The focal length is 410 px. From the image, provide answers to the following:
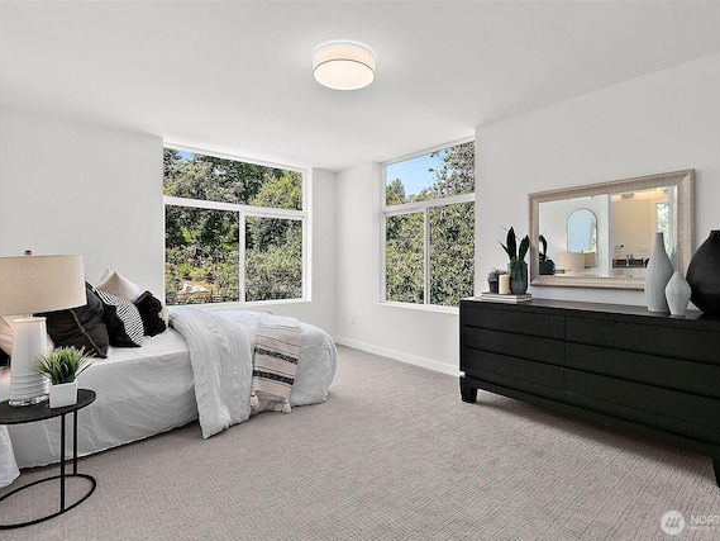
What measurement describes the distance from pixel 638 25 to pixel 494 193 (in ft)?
5.54

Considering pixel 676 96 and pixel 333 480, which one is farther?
pixel 676 96

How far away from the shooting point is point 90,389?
7.98ft

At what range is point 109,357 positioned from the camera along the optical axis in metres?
2.62

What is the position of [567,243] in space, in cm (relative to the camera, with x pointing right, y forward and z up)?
(164, 321, 21)

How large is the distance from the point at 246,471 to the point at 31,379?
1.14m

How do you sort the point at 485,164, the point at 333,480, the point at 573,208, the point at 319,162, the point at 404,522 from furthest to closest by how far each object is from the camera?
the point at 319,162
the point at 485,164
the point at 573,208
the point at 333,480
the point at 404,522

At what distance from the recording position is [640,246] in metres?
2.80

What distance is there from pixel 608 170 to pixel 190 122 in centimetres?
350

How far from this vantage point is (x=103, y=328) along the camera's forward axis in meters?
2.73

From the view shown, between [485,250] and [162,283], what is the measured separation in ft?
10.7

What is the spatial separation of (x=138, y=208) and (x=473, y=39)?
11.5ft

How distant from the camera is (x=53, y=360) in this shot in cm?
198

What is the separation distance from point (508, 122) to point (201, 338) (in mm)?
3068

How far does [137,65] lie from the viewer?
271 cm

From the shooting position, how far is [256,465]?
7.71 feet

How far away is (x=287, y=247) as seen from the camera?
554 centimetres

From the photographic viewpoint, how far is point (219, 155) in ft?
16.0

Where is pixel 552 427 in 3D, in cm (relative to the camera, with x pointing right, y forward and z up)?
(134, 283, -109)

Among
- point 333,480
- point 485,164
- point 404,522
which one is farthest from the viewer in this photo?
point 485,164

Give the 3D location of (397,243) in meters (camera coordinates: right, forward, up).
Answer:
(0.47, 5.08, 0.33)

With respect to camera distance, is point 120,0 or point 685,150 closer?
point 120,0

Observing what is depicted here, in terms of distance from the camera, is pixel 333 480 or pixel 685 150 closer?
pixel 333 480
